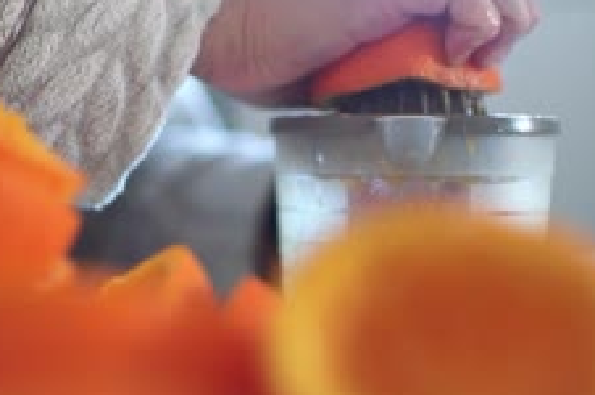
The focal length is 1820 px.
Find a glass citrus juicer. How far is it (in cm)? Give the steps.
Location: (406, 146)
Edges: (277, 159), (559, 127)
Apparent size = √((559 − 277)² + (159 − 127)²) = 284 px
Actual size ≈ 11.5 cm
Distance from the camera = focal length × actual size / apparent size = 1820 × 11.5 / 284 = 73.7 cm
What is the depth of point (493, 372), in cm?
38.1
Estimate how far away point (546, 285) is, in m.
0.38
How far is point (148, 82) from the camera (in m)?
0.65
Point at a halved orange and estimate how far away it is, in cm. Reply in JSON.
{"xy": [467, 362], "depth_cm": 38.2}
